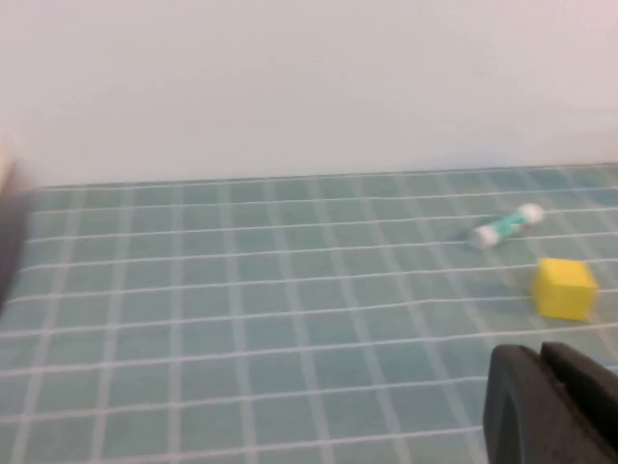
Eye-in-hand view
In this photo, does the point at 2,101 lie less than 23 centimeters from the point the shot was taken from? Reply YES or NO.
NO.

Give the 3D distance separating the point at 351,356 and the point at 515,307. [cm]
The distance is about 15.0 centimeters.

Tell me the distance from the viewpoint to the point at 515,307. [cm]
The camera is 48.7 centimeters from the point at 515,307.

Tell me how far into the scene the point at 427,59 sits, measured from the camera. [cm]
Depth: 58.6 centimeters.

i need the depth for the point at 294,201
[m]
It's about 0.598 meters away.

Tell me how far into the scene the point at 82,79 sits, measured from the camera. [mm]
It's about 544 millimeters away.

